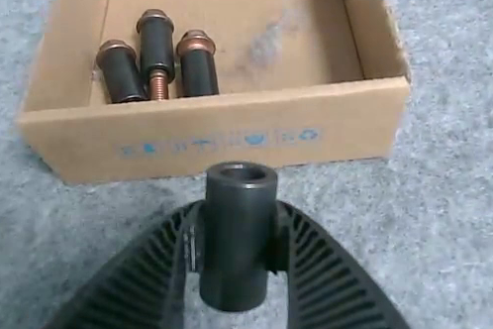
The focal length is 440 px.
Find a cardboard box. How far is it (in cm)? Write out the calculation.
Position in the image: (211, 138)
Edge pixels: (38, 51), (391, 17)
Span in pixels = sqrt((391 - 38)**2 + (51 - 17)**2) = 355 px
True span ~ 15.4 cm
Distance from the camera = focal length * true span / span in pixels = 440 * 15.4 / 355 = 19.1 cm
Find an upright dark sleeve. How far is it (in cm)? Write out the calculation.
Position in the image: (239, 222)
Edge pixels: (230, 311), (246, 161)
Span in pixels = sqrt((246 - 230)**2 + (311 - 161)**2) = 151 px
True span ~ 4.2 cm
Distance from the camera = focal length * true span / span in pixels = 440 * 4.2 / 151 = 12.2 cm
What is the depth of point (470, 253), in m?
0.178
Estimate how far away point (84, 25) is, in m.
0.244
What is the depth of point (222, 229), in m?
0.119
